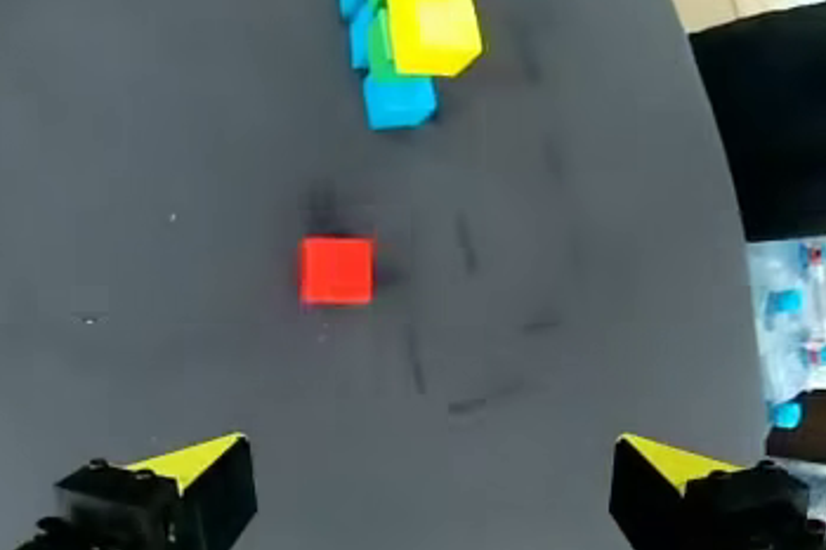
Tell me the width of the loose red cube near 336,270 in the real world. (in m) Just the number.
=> 0.035
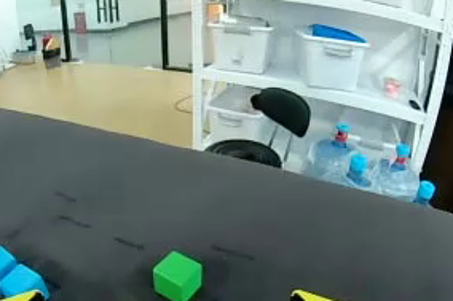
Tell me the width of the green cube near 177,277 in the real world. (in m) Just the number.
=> 0.044
